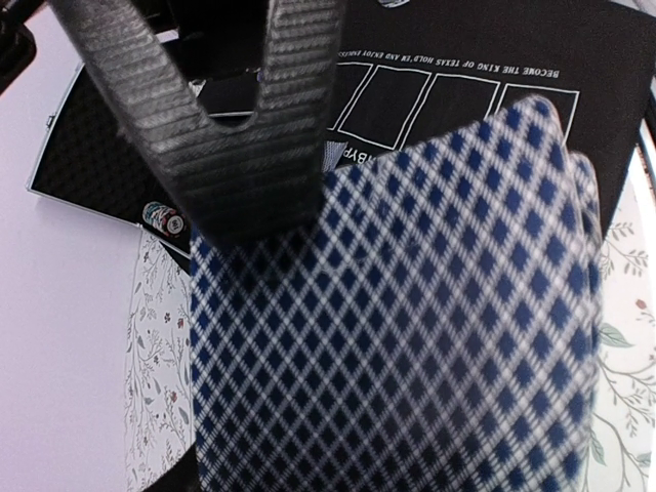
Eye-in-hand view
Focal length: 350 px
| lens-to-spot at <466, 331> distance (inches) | 1.8 |
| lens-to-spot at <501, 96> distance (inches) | 10.3 |
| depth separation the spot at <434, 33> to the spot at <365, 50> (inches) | 2.0 |
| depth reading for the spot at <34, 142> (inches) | 16.8 |
